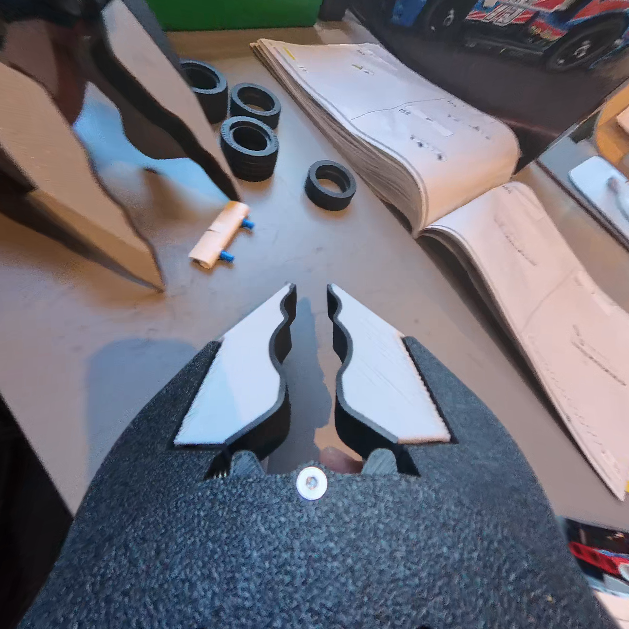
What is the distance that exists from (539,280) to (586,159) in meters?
0.38

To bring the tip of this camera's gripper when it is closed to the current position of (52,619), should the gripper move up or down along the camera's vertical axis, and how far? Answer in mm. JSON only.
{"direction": "down", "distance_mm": 59}

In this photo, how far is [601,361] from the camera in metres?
0.25

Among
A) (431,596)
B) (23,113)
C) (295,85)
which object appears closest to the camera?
(431,596)

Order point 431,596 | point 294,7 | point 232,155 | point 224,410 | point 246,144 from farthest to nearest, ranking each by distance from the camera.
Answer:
point 294,7
point 246,144
point 232,155
point 224,410
point 431,596

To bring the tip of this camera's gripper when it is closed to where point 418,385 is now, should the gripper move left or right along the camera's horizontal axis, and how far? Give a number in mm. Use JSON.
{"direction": "right", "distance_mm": 31}

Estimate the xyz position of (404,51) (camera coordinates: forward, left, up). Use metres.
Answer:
(0.359, -0.122, 0.358)

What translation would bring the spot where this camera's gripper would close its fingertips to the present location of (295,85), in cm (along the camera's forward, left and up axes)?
(10.5, 1.9, 21.0)

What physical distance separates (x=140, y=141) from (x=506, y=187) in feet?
1.15

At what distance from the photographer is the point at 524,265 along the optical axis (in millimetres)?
255

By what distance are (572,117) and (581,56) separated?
0.05 m

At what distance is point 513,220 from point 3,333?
40.0 centimetres

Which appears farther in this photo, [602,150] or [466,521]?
[602,150]

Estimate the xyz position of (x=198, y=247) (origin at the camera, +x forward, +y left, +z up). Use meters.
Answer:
(0.166, 0.073, 0.042)

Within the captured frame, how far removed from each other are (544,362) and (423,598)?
9.72 inches

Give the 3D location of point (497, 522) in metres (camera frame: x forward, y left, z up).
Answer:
(0.050, -0.035, -0.039)

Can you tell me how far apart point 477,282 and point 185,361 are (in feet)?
0.73

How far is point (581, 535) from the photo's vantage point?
165 millimetres

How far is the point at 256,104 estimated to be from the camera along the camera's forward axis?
0.24m

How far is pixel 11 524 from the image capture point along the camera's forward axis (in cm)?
16.7

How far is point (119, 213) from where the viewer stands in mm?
123

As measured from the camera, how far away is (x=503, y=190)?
0.950 feet

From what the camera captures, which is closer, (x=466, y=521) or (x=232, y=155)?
(x=466, y=521)

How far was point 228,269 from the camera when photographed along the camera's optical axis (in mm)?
173

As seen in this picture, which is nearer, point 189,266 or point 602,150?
point 189,266

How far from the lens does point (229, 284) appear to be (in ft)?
0.56

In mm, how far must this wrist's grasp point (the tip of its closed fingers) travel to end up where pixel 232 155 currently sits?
123
